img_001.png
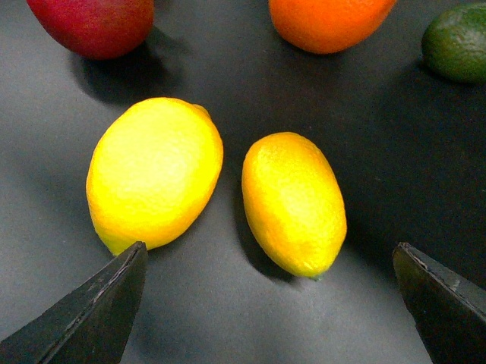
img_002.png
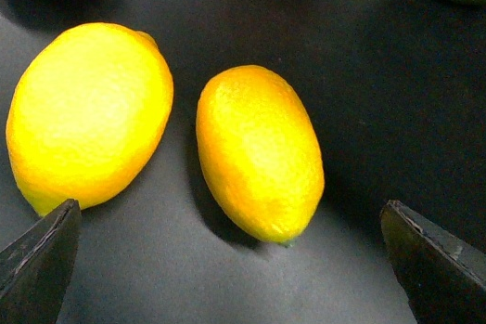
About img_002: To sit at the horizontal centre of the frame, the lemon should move right.
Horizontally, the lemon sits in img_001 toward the left.
